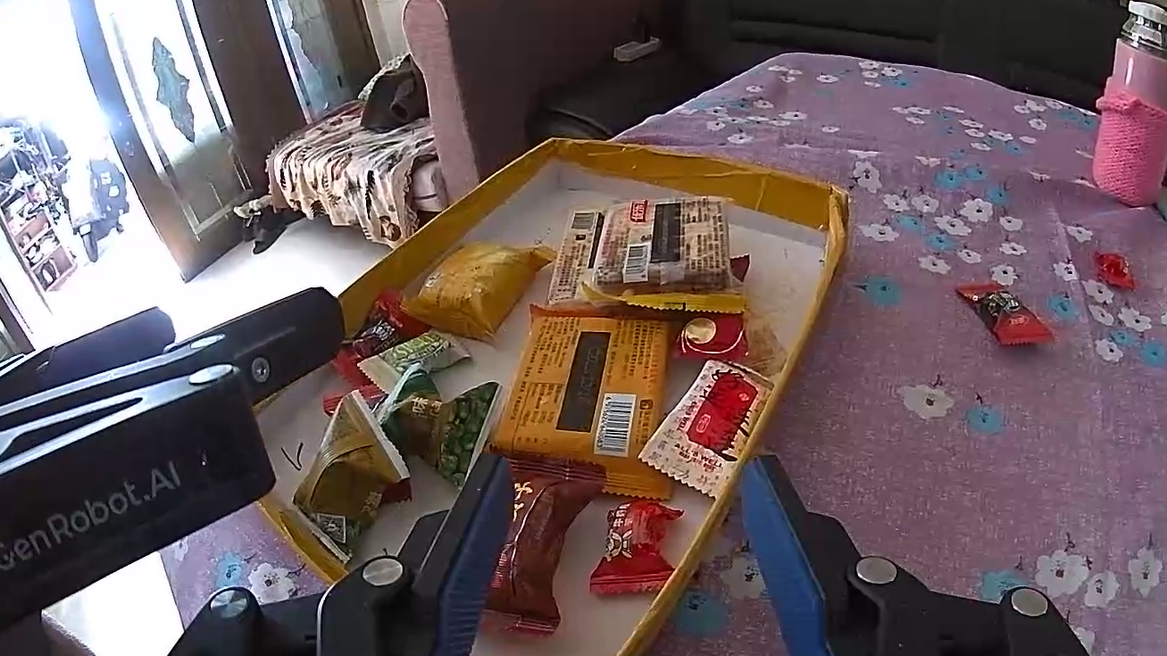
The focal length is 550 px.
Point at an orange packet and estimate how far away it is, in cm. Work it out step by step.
Position in the image: (588, 385)
Endpoints: (510, 392), (662, 409)
Size in pixels = sqrt((662 - 510)**2 + (409 - 392)**2) = 153 px
Actual size ~ 6.9 cm
Depth = focal length * actual size / size in pixels = 550 * 6.9 / 153 = 24.8 cm
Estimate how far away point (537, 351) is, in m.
0.27
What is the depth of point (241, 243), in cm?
245.0
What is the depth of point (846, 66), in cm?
63.4
